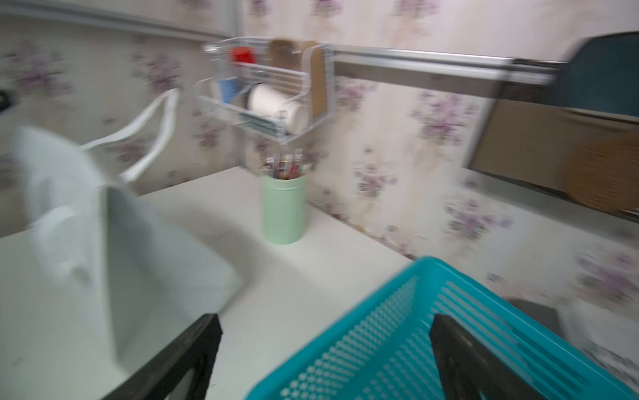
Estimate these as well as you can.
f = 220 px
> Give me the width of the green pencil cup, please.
9.9 centimetres.
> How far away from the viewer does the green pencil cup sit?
45.9 centimetres.
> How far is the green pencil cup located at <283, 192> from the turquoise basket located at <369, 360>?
30.7 centimetres.
